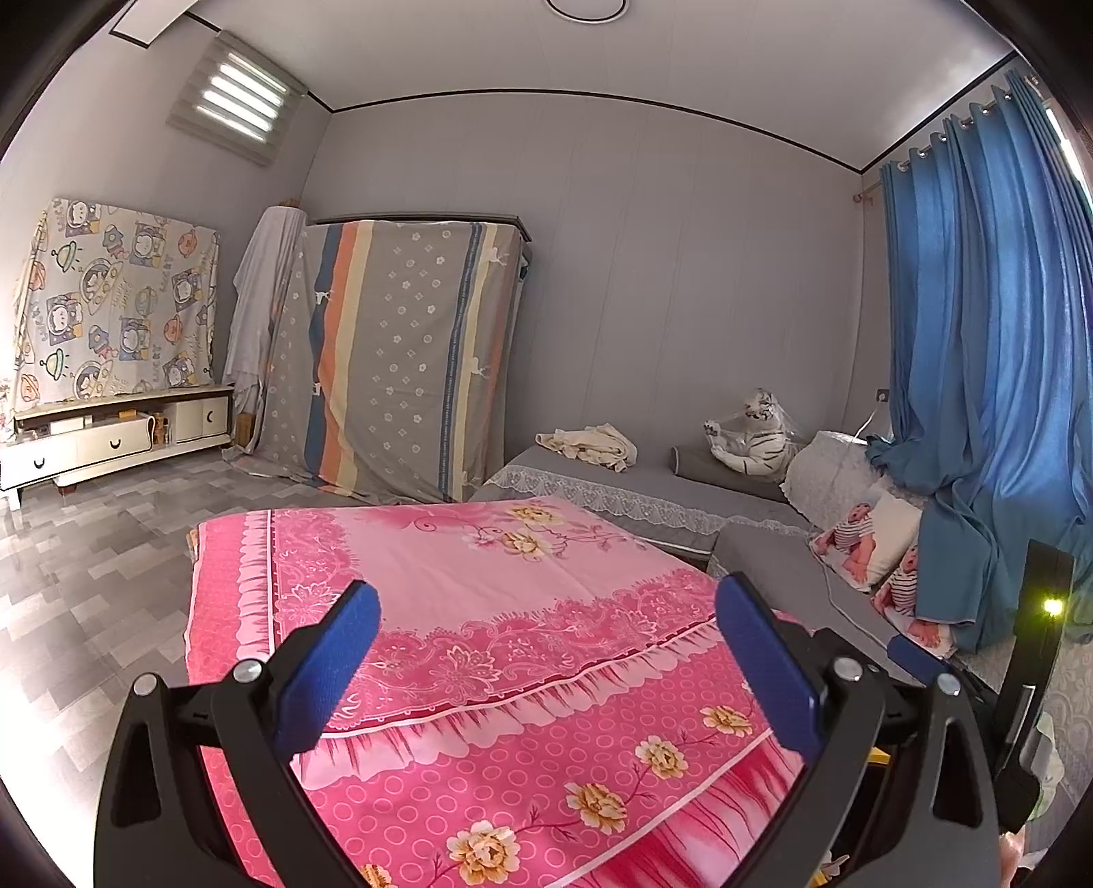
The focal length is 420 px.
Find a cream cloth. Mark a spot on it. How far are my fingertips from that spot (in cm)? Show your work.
Where the fingertips would meet: at (547, 573), depth ≈ 13.1 cm
Cream cloth: at (594, 444), depth ≈ 212.9 cm
Ahead = object depth − fingertip depth = 212.9 − 13.1 = 199.8 cm
Right of the fingertips ≈ 23.6 cm
Down from the fingertips ≈ -13.5 cm
Distance = √(ahead² + right² + down²) = √(199.8² + 23.6² + (-13.5)²) = 201.6 cm
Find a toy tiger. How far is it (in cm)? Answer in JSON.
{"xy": [757, 437], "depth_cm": 221.7}
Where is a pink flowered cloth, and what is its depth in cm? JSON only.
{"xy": [491, 615], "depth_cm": 48.4}
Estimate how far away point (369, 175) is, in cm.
245.0
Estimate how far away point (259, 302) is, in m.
2.233
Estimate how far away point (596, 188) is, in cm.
228.7
